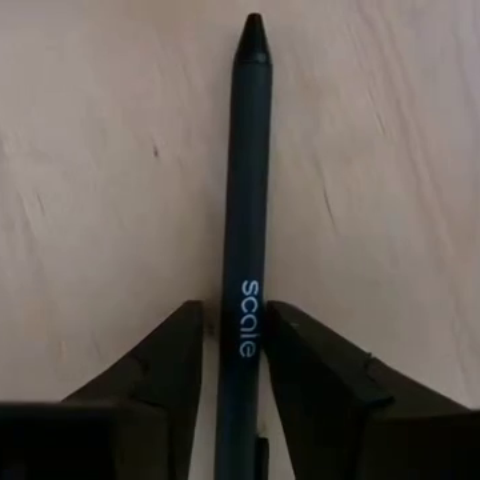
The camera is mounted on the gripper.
### Please say distance from gripper finger tip until the black pen located at <243, 306>.
1.9 centimeters

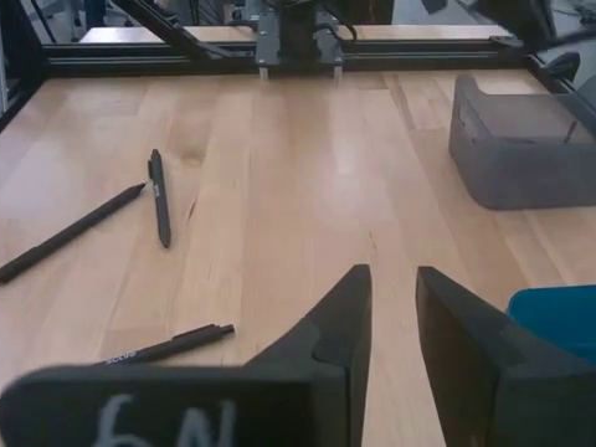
### Please say distance from gripper finger tip until the black pen located at <45, 248>.
35.3 centimeters

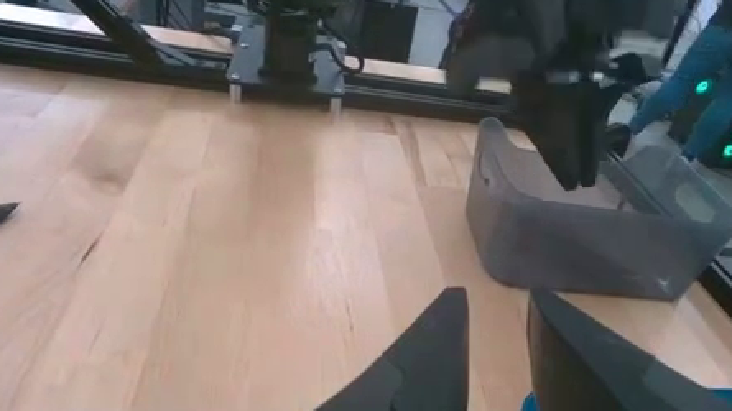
### Please say distance from gripper finger tip until the grey bin located at <619, 239>.
30.6 centimeters

